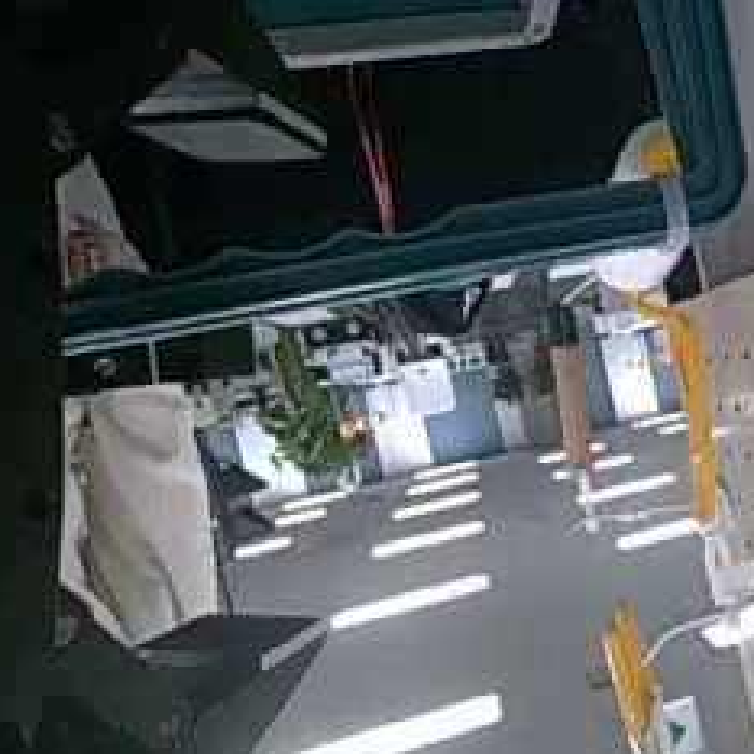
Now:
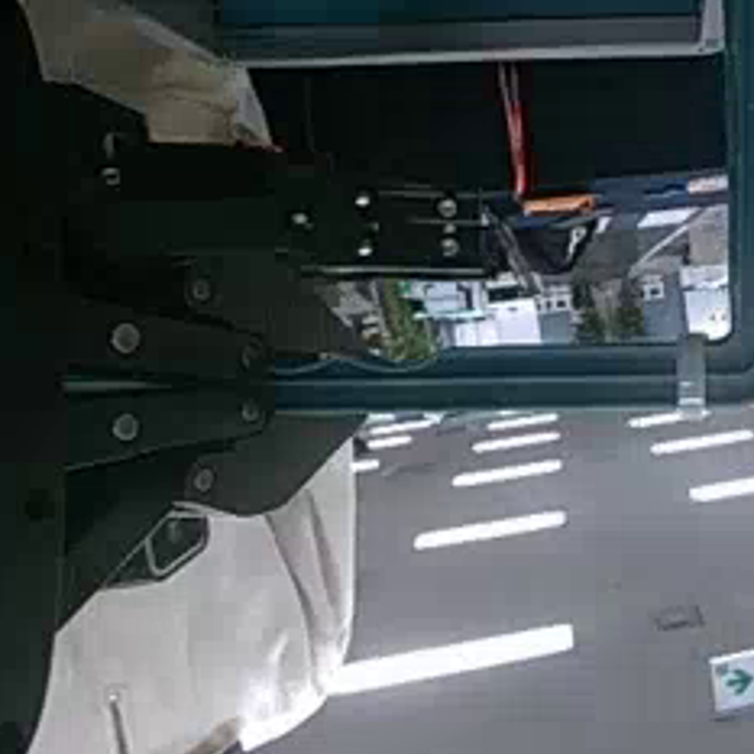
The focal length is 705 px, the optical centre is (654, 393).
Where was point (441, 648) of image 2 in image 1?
[362, 735]
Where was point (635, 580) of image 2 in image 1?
[565, 639]
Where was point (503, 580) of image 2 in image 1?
[426, 654]
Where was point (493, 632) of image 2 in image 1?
[417, 711]
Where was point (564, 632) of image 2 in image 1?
[491, 704]
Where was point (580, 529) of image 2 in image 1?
[505, 592]
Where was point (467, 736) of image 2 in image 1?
out of view
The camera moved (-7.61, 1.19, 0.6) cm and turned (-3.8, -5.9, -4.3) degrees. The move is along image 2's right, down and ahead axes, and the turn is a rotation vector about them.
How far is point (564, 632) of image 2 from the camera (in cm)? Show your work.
In image 1: (491, 704)
Lens distortion: small
With the camera's turn undone = (491, 704) rotated by (3.8, 5.9, 4.3) degrees = (549, 635)
Shift in x = 549 - 564 = -15 px
Pixels from centre = 549 - 654 = -105 px
Depth = (focal length · move right - pixels from centre · move ahead) / shift = (705 · (-7.61) - (-105) · 0.6) / (-15) = (-5365.05 - (-63)) / (-15) = -5302.05 / (-15) = 353.5 cm
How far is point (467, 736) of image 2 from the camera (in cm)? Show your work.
In image 1: out of view, so can't triangulate
Estimated depth ≈ 301.3 cm
